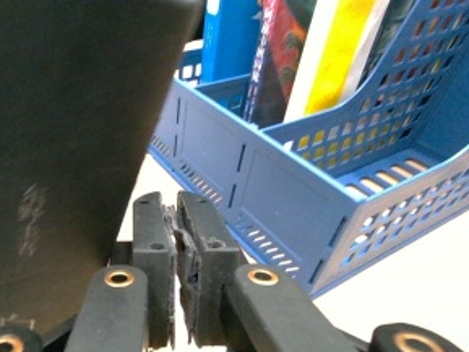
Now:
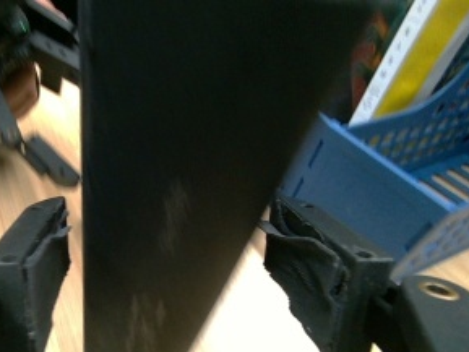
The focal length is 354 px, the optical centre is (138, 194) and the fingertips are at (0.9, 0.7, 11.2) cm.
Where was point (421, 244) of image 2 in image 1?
[340, 239]
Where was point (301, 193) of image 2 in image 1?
[236, 198]
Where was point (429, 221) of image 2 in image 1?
[344, 215]
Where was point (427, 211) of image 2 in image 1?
[342, 205]
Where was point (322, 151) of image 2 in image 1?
[245, 155]
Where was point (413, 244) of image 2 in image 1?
[333, 240]
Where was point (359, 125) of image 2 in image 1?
[280, 126]
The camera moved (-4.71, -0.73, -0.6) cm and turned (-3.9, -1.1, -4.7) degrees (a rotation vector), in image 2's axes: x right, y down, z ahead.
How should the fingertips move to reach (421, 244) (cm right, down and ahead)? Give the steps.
Same point in image 1: (340, 239)
Lens distortion: small
With the camera's turn undone = (340, 239) rotated by (3.9, 1.1, 4.7) degrees = (344, 232)
Parallax in x = 344 - 421 = -77 px
Pixels from centre = 344 - 138 = 206 px
Depth = (focal length * move right - pixels from centre * move ahead) / parallax = (354 * (-4.71) - 206 * (-0.6)) / (-77) = (-1667.34 - (-123.6)) / (-77) = -1543.74 / (-77) = 20.0 cm
Right of the camera = (x - centre x) * depth / focal length = (421 - 138) * 20.0 / 354 = 16.0 cm
Down from the camera = (y - centre y) * depth / focal length = (244 - 194) * 20.0 / 354 = 2.8 cm
From the fingertips = (right, down, depth) - fingertips = (16.0, 2.8, 20.0) - (0.9, 0.7, 11.2) = (15.1, 2.1, 8.8) cm
If I closed now, would that point be between the fingertips? no
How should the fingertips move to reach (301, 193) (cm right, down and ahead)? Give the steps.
Same point in image 1: (236, 198)
Lens distortion: small
With the camera's turn undone = (236, 198) rotated by (3.9, 1.1, 4.7) degrees = (244, 182)
Parallax in x = 244 - 301 = -57 px
Pixels from centre = 244 - 138 = 106 px
Depth = (focal length * move right - pixels from centre * move ahead) / parallax = (354 * (-4.71) - 106 * (-0.6)) / (-57) = (-1667.34 - (-63.6)) / (-57) = -1603.74 / (-57) = 28.1 cm
Right of the camera = (x - centre x) * depth / focal length = (301 - 138) * 28.1 / 354 = 12.9 cm
Down from the camera = (y - centre y) * depth / focal length = (193 - 194) * 28.1 / 354 = -0.1 cm
From the fingertips = (right, down, depth) - fingertips = (12.9, -0.1, 28.1) - (0.9, 0.7, 11.2) = (12.0, -0.8, 16.9) cm
If I closed now, would that point be between the fingertips? no
